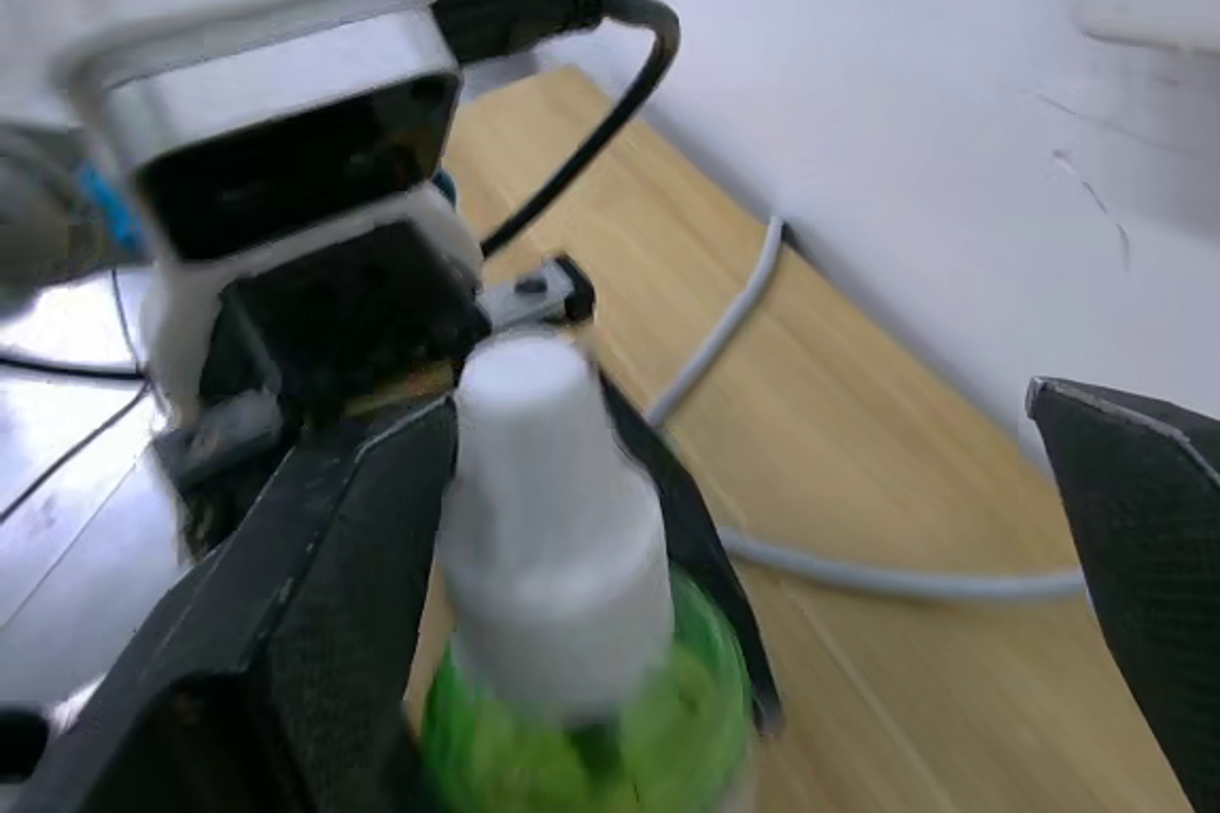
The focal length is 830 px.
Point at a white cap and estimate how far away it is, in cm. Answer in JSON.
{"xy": [554, 561], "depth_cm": 9.5}
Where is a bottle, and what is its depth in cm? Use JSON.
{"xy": [586, 710], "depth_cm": 10.0}
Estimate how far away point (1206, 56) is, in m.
0.178
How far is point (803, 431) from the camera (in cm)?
29.3
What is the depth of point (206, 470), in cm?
12.5
